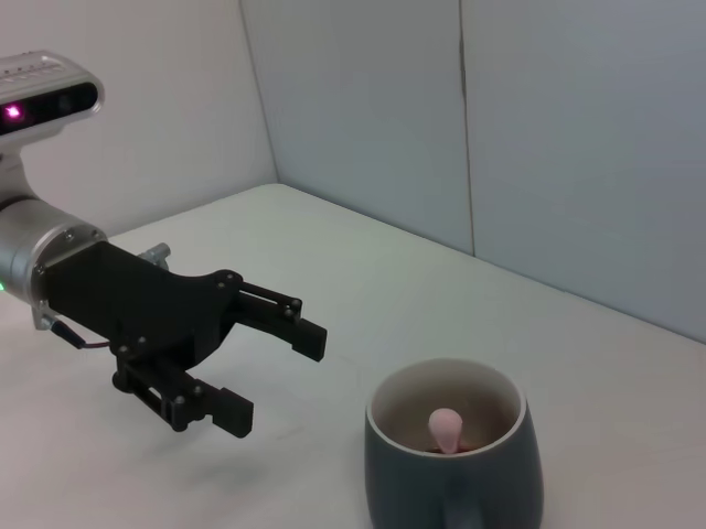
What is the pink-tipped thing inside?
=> A dark grey mug
Identify whichever of the cup at pixel (x=453, y=455) and the spot at pixel (x=317, y=322) lies farther from the camera.
=> I think the spot at pixel (x=317, y=322).
Say the depth of the spot at pixel (x=135, y=53). Report lengths in centimeters.
=> 78.2 cm, roughly.
Between the spot at pixel (x=500, y=64) and the spot at pixel (x=435, y=287), which is further from where the shot was taken?
=> The spot at pixel (x=435, y=287).
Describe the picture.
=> A robot arm with a black two-fingered gripper and a mounted camera reaches over a white table near a dark grey mug holding a pink-tipped object.
Measure the straight-line distance from the cup at pixel (x=453, y=455) to the spot at pixel (x=135, y=53). Report lengths in centimeters.
=> I'd say 65.8 cm.
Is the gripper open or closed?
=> Open
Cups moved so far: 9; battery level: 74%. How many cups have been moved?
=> So far, 9 cups have been moved.
